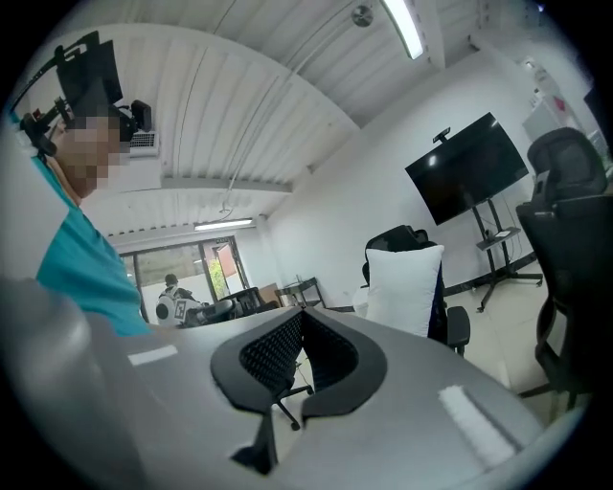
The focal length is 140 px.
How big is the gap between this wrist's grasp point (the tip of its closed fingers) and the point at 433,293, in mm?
712

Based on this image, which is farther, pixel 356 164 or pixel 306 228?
pixel 306 228

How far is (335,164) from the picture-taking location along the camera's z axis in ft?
7.554

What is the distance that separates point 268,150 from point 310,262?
224.8 centimetres

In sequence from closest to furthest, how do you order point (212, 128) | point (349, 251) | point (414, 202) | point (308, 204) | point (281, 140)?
point (212, 128), point (414, 202), point (281, 140), point (349, 251), point (308, 204)

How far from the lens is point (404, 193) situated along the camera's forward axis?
166.8cm

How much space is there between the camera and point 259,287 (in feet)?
11.763

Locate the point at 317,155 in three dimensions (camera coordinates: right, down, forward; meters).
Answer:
(0.212, -1.596, 2.448)

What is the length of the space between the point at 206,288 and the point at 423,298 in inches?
156.40

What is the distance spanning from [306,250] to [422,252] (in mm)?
2535

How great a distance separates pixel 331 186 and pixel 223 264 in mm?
3429

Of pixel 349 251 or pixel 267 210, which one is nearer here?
pixel 349 251

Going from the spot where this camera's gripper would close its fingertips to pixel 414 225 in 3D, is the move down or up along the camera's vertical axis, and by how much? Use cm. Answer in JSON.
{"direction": "up", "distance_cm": 26.3}

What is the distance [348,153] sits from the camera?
2.111 meters

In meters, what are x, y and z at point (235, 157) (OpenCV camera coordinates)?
(-1.032, -1.221, 1.802)

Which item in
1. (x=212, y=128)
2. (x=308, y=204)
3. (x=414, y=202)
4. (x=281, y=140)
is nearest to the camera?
(x=212, y=128)

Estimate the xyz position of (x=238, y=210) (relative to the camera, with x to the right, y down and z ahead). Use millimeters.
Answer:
(-1606, -746, 3232)

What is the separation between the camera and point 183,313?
11.10 inches

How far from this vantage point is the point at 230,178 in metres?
2.167

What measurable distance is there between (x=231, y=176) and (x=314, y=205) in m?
1.593

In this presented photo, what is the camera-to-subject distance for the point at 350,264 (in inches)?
95.70

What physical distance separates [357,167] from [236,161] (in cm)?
187.1

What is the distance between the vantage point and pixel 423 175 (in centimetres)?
117.8

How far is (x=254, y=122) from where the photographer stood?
4.601 ft

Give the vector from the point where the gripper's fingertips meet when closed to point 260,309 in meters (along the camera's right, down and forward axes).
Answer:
(-0.289, 0.389, 0.748)

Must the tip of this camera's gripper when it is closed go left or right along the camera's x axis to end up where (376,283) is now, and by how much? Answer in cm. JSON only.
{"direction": "right", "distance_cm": 38.0}

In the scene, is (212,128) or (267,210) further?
(267,210)
